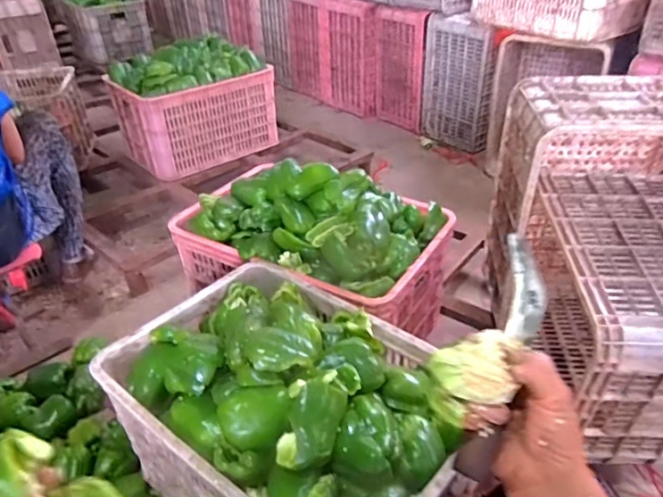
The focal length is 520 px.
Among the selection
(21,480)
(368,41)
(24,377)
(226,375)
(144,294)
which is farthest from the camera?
(368,41)

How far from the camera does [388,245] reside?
934 mm

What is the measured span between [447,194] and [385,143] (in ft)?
1.446

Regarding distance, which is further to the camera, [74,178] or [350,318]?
[74,178]

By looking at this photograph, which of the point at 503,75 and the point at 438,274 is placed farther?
the point at 503,75

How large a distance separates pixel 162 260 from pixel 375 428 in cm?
112.6

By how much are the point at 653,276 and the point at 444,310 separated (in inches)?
21.68

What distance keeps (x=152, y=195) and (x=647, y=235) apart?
5.168 ft

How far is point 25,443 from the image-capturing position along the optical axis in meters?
0.329

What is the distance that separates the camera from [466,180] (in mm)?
1883

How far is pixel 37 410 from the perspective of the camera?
45.44 inches

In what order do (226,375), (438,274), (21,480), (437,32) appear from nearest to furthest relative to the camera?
1. (21,480)
2. (226,375)
3. (438,274)
4. (437,32)

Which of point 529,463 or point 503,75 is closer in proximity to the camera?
point 529,463

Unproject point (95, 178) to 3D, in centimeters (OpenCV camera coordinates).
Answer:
(-94.3, -26.7, 216.1)

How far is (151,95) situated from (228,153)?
311 mm

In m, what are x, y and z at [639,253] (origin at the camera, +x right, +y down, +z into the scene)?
(0.502, 0.011, 0.833)

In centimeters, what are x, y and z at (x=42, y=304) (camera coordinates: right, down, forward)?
(-88.4, 18.0, 161.1)

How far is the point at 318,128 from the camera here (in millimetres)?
2311

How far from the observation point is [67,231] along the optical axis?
1631mm

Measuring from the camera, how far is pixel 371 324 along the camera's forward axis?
0.807 metres

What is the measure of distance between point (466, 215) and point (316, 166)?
744mm

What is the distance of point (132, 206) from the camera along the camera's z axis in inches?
75.17

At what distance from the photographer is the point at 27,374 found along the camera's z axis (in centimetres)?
126.4
